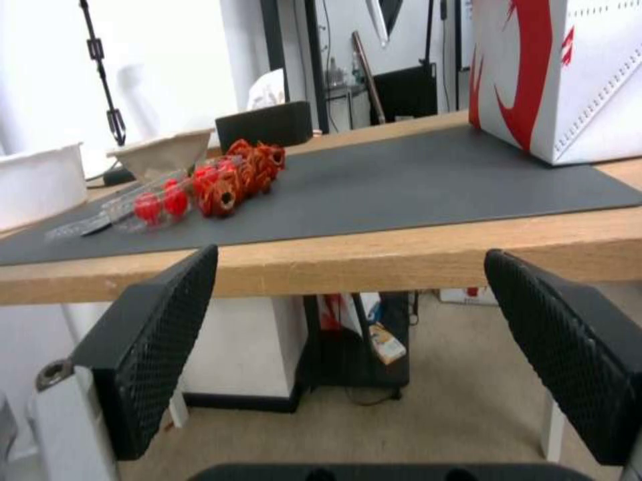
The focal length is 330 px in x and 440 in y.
(1) Is the surface at (514, 318) or the surface at (342, 155) the nearer one?
Solution: the surface at (514, 318)
(2) Let me know whether the surface at (614, 381) is farther from the camera than 10cm.
Solution: no
(3) Which has the lower depth value, the surface at (360, 45) or the surface at (134, 341)?
Solution: the surface at (134, 341)
(4) Does the surface at (278, 365) lie farther from the camera than the surface at (328, 96)?
Solution: no
(5) how far between the surface at (514, 318) and the surface at (328, 96)
Solution: 186.8cm
